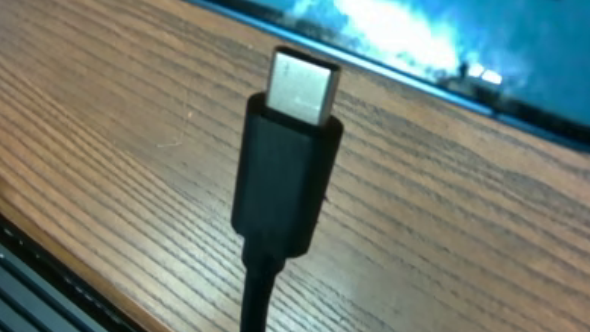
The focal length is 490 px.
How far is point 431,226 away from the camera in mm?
226

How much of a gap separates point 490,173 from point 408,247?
48 millimetres

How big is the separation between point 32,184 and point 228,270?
12.9 cm

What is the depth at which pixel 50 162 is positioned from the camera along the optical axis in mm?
271

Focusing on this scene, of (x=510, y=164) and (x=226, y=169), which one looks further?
(x=226, y=169)

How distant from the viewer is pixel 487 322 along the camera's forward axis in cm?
22.7

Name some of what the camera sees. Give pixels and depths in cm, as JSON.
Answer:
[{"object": "connector", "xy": [288, 158], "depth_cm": 8.1}]

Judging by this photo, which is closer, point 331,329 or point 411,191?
point 411,191

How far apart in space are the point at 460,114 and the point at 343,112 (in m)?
0.049

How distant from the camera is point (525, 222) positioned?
0.710ft

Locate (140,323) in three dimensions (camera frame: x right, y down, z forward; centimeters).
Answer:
(-9.0, 9.2, 27.4)

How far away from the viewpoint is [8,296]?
272 millimetres

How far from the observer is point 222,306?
259mm

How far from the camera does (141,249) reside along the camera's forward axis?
26.6 cm

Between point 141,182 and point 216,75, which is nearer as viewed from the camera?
point 216,75

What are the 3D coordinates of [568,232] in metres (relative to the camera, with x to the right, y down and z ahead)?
(0.114, 0.028, 0.213)

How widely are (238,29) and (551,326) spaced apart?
19.4 cm

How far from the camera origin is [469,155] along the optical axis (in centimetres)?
21.7
